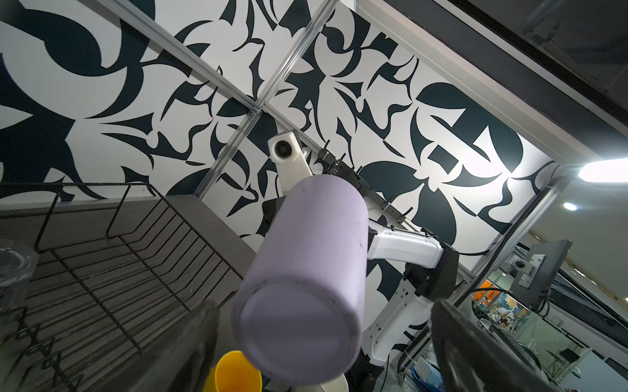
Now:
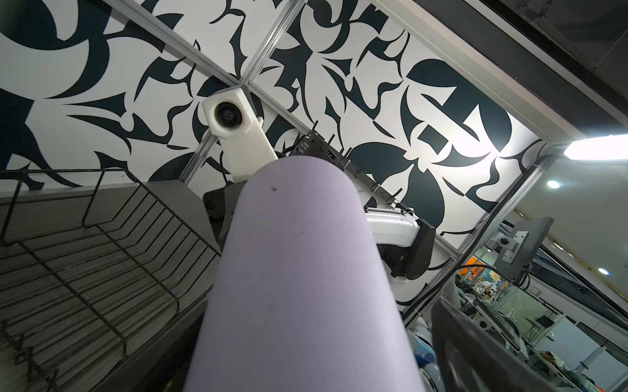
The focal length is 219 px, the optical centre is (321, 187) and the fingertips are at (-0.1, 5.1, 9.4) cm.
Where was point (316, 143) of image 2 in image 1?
[328, 161]
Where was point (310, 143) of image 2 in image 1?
[321, 161]
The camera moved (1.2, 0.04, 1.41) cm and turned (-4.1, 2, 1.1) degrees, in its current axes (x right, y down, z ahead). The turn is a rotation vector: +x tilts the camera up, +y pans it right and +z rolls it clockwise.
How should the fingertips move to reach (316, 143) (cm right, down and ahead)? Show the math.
In image 1: (328, 161)
Lens distortion: small
Without the rotation = (328, 161) rotated by (4.1, -2, -1.1) degrees = (320, 145)
Shift in x = 320 − 316 = 4 px, too small to triangulate
Depth by eye ≈ 27.9 cm
Right of the camera ≈ -0.7 cm
Down from the camera ≈ -5.2 cm
From the fingertips = (right, down, depth) − fingertips = (-0.7, -5.2, 27.9) − (-0.1, 5.1, 9.4) = (-0.6, -10.3, 18.5) cm
Between the fingers? no
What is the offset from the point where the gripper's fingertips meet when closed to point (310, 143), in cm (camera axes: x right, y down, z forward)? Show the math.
In image 1: (321, 161)
Lens distortion: small
Without the rotation = (321, 161) rotated by (4.1, -2, -1.1) degrees = (313, 145)
Shift in x = 313 − 310 = 3 px, too small to triangulate
Depth by eye ≈ 27.9 cm
Right of the camera ≈ -1.5 cm
Down from the camera ≈ -5.3 cm
From the fingertips = (right, down, depth) − fingertips = (-1.5, -5.3, 27.9) − (-0.1, 5.1, 9.4) = (-1.4, -10.4, 18.5) cm
Between the fingers? no
